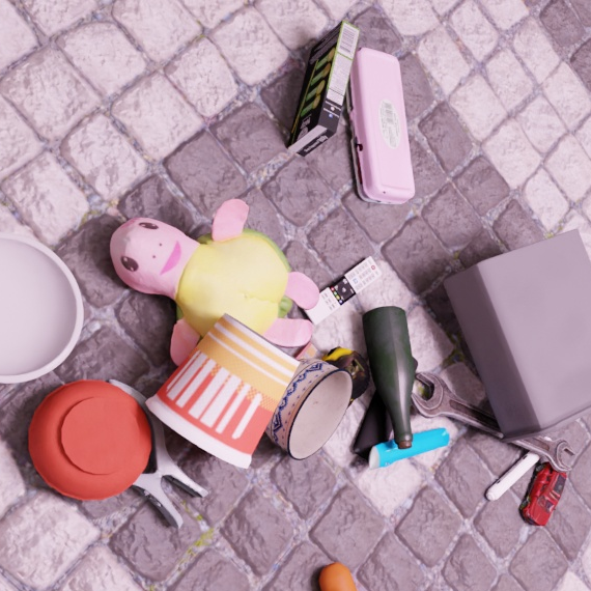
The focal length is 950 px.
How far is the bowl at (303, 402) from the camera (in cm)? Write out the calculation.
Edges: (334, 365), (288, 455)
Real size parallel to the image plane ≈ 11.4 cm
Size in pixels = √((334 − 288)² + (455 − 365)²) = 101 px
Distance = focal length × real size / size in pixels = 950 × 11.4 / 101 = 107.2 cm
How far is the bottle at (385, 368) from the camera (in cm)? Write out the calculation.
Edges: (380, 307), (405, 448)
Real size parallel to the image plane ≈ 17.4 cm
Size in pixels = √((405 − 380)² + (448 − 307)²) = 143 px
Distance = focal length × real size / size in pixels = 950 × 17.4 / 143 = 115.6 cm
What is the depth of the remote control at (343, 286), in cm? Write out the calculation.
Edges: (307, 317), (378, 264)
Real size parallel to the image plane ≈ 10.9 cm
Size in pixels = √((378 − 307)² + (317 − 264)²) = 89 px
Distance = focal length × real size / size in pixels = 950 × 10.9 / 89 = 116.3 cm
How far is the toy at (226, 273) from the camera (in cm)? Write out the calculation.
Edges: (122, 282), (315, 283)
Real size parallel to the image plane ≈ 21.1 cm
Size in pixels = √((315 − 122)² + (283 − 282)²) = 193 px
Distance = focal length × real size / size in pixels = 950 × 21.1 / 193 = 103.9 cm
